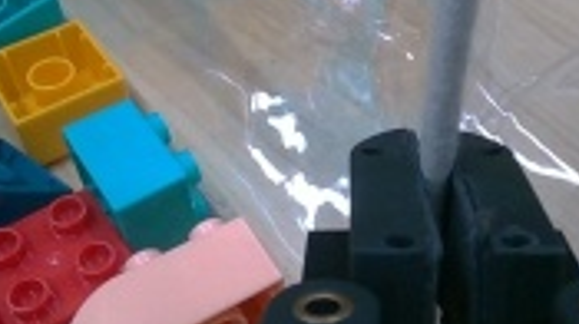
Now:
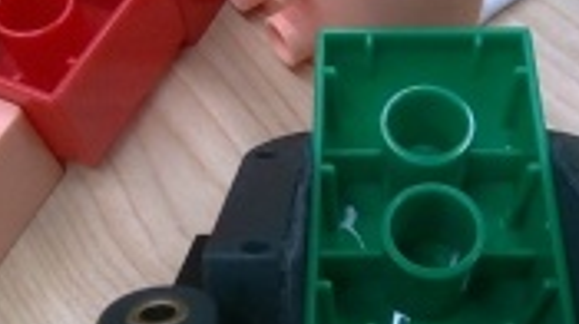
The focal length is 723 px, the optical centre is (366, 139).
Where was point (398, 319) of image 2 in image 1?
out of view
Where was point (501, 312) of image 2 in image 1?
out of view
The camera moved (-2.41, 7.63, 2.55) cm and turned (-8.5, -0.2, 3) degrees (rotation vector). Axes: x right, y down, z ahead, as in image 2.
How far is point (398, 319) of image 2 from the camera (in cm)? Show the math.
Same point in image 1: out of view, so can't triangulate
Estimated depth ≈ 8.5 cm
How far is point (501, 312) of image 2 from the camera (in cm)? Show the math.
Same point in image 1: out of view, so can't triangulate
Estimated depth ≈ 8.6 cm
